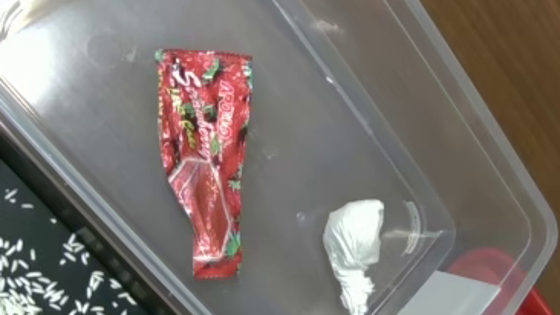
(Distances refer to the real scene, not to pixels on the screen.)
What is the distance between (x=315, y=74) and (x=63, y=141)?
166mm

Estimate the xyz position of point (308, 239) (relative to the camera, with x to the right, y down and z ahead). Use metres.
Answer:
(0.020, 0.056, 0.337)

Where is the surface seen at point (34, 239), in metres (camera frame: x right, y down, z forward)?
(-0.131, 0.045, 0.282)

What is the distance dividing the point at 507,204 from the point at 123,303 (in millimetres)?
238

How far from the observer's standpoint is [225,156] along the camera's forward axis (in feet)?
1.01

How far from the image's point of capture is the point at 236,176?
12.06 inches

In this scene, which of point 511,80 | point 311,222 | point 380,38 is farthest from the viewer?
point 511,80

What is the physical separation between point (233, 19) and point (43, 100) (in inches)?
4.93

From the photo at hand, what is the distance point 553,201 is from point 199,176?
321mm

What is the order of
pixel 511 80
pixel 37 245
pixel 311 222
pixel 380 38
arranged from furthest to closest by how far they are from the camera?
pixel 511 80 > pixel 311 222 > pixel 380 38 > pixel 37 245

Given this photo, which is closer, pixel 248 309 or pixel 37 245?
pixel 37 245

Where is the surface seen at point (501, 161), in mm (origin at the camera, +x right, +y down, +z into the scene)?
(130, 2, 281)

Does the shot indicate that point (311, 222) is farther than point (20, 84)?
Yes

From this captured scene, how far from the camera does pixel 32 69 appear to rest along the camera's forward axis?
0.976 ft

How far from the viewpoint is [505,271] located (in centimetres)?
28.3

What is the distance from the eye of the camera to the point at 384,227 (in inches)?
14.00

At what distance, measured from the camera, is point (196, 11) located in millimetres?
334

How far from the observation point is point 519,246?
28.9 cm

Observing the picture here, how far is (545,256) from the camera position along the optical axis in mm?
273

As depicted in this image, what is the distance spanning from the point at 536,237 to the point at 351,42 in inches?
6.76

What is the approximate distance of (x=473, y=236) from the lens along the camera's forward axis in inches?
13.38

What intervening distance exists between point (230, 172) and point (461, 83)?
0.14 m

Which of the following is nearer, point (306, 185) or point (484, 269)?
point (484, 269)
